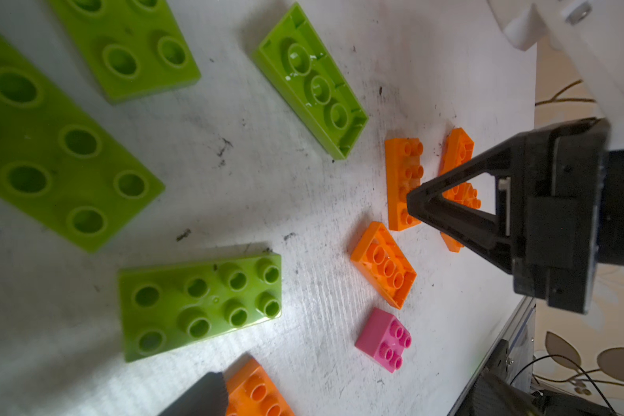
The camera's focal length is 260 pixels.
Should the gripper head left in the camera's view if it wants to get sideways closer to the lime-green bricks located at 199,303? Yes
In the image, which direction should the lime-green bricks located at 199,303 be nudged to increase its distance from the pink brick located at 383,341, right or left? Left
